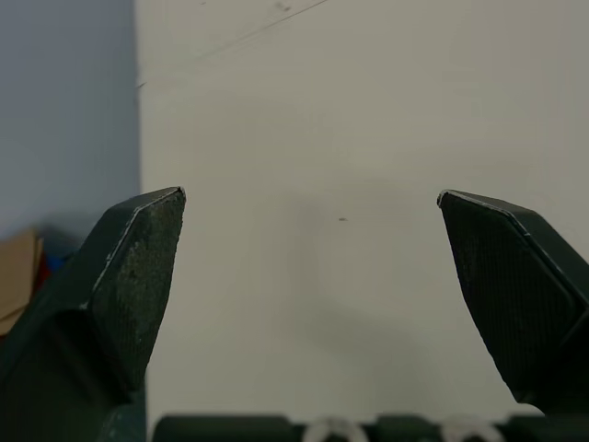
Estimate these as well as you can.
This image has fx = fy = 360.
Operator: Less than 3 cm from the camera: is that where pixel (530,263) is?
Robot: No.
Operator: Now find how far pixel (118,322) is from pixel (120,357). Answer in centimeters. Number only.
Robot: 0.6
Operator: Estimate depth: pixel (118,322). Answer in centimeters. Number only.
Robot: 6.1
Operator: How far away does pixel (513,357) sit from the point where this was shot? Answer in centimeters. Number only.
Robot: 6.9
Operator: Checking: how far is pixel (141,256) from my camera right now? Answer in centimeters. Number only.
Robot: 7.0
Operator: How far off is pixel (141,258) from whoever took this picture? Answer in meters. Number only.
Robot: 0.070
